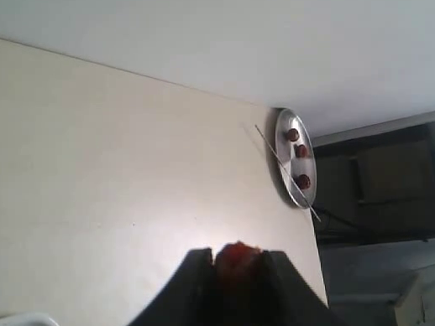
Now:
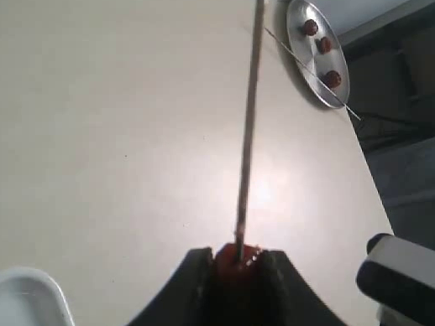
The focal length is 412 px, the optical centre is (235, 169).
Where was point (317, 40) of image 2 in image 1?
[295, 146]
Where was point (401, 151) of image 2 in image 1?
[344, 250]
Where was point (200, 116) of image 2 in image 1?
[196, 198]
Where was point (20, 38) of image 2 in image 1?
[77, 113]
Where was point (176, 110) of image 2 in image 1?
[179, 190]
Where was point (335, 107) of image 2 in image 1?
[302, 207]
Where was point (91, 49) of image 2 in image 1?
[127, 129]
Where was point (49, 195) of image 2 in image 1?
[70, 250]
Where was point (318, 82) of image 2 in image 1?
[292, 182]
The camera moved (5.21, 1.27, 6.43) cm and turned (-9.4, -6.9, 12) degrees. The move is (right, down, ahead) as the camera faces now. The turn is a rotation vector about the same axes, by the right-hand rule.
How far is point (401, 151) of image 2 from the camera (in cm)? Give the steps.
In image 1: (344, 250)
Lens distortion: small
With the camera's turn undone = (344, 250) rotated by (9.4, 6.9, -12) degrees = (405, 154)
Shift in x = 405 − 401 = 4 px, too small to triangulate
Depth by eye ≈ 222.6 cm
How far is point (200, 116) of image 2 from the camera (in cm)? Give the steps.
In image 1: (196, 198)
Lens distortion: small
With the camera's turn undone = (196, 198) rotated by (9.4, 6.9, -12) degrees = (245, 133)
Shift in x = 245 − 200 = 45 px
Pixels from centre = 245 − 235 = 10 px
Depth = (focal length × move right − pixels from centre × move ahead) ÷ shift = (412 × 5.21 − 10 × 6.43) ÷ 45 = (2146.52 − 64.3) ÷ 45 = 2082.22 ÷ 45 = 46.3 cm
